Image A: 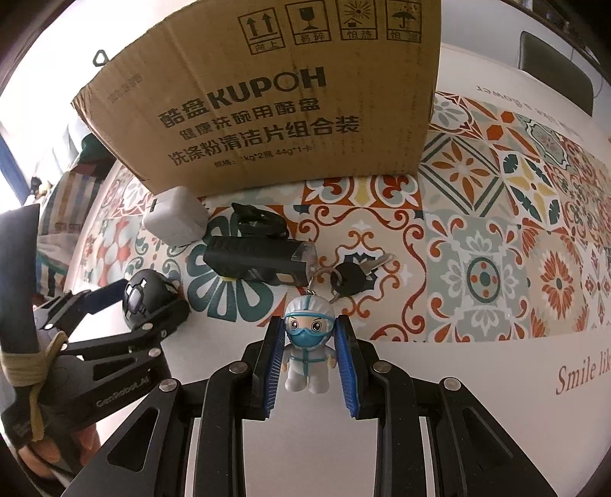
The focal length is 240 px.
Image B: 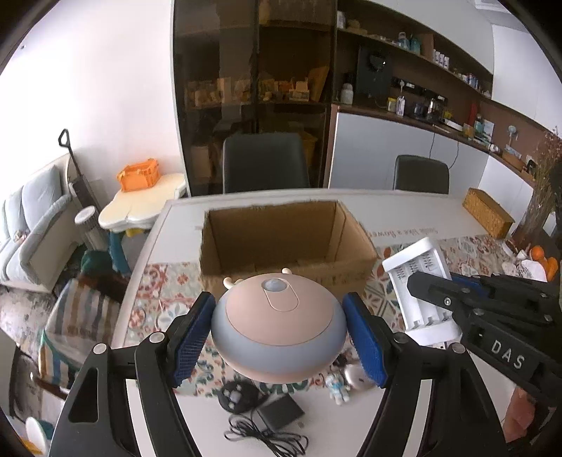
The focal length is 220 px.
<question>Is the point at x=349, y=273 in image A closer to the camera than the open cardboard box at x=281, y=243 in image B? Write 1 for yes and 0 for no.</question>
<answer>1</answer>
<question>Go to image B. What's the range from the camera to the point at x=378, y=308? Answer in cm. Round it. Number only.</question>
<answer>38</answer>
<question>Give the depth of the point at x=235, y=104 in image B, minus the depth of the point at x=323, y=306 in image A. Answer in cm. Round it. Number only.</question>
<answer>89</answer>
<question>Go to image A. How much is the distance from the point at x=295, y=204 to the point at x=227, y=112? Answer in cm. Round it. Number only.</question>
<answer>9</answer>
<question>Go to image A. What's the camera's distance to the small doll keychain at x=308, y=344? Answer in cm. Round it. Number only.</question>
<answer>11</answer>
